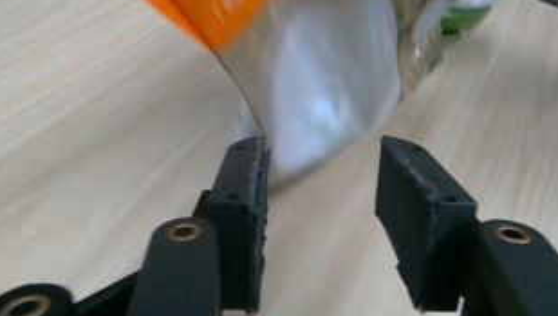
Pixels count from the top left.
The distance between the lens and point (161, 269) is 0.06 m.
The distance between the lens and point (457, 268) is 0.08 m.
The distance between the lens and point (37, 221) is 0.17 m.
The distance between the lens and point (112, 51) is 0.24 m.
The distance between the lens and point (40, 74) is 0.22 m.
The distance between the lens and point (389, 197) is 0.10 m.
